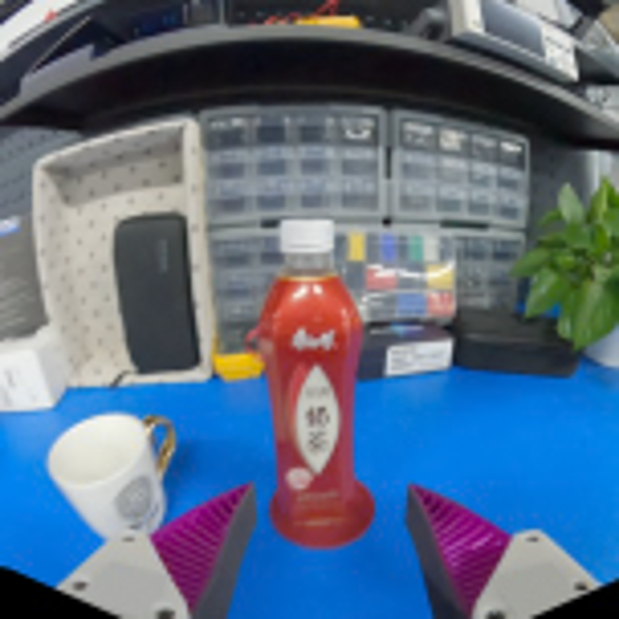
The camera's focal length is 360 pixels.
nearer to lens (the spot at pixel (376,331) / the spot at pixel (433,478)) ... the spot at pixel (433,478)
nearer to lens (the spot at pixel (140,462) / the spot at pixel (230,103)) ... the spot at pixel (140,462)
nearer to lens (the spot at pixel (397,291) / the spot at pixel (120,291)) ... the spot at pixel (120,291)
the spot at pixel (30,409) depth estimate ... 39 cm
